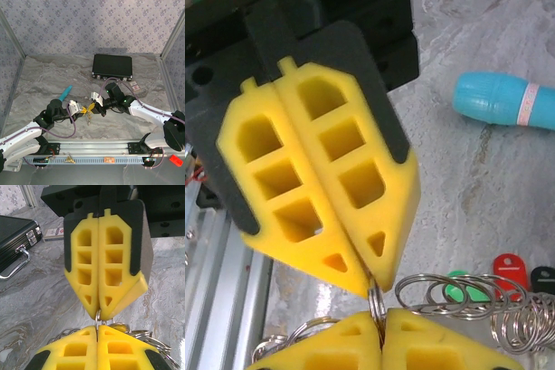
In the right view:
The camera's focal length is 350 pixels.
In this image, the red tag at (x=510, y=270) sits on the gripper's right.
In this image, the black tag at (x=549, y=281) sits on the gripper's right.
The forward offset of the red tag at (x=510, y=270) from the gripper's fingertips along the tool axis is 13cm.
